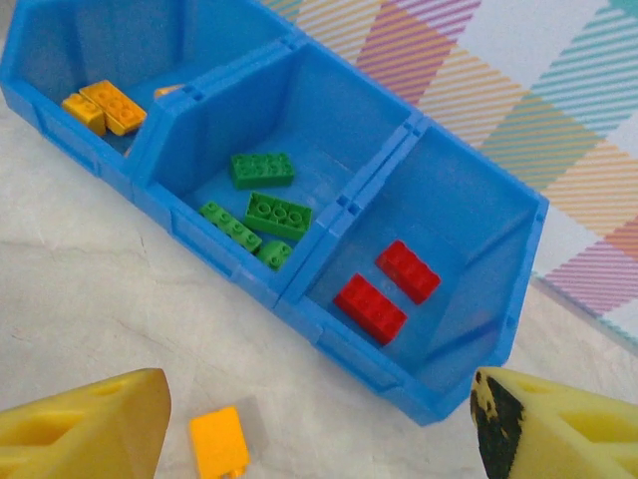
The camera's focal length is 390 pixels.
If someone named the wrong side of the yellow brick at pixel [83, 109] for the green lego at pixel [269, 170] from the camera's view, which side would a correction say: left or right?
right

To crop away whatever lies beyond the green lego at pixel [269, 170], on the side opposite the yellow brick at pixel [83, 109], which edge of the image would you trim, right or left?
right

